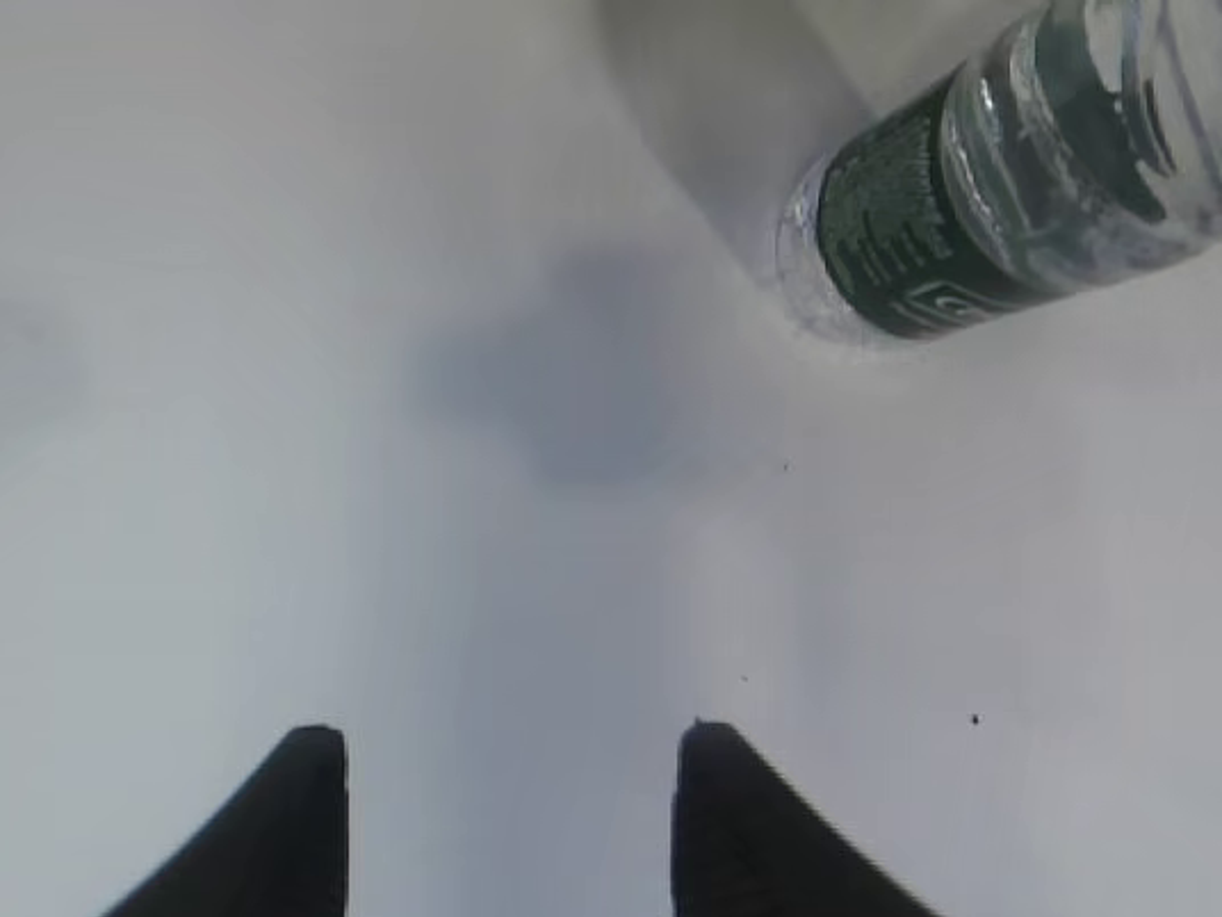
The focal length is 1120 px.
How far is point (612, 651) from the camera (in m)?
0.311
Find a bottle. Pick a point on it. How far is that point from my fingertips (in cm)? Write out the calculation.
Where the fingertips would meet: pixel (514, 805), depth ≈ 12.0 cm
Bottle: pixel (1056, 169), depth ≈ 22.0 cm
Ahead = object depth − fingertip depth = 22.0 − 12.0 = 10.0 cm
Right of the fingertips ≈ 10.7 cm
Down from the fingertips ≈ -9.8 cm
Total distance = √(ahead² + right² + down²) = √(10.0² + 10.7² + (-9.8)²) = 17.6 cm
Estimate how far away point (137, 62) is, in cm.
29.2
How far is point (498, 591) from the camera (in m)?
0.305
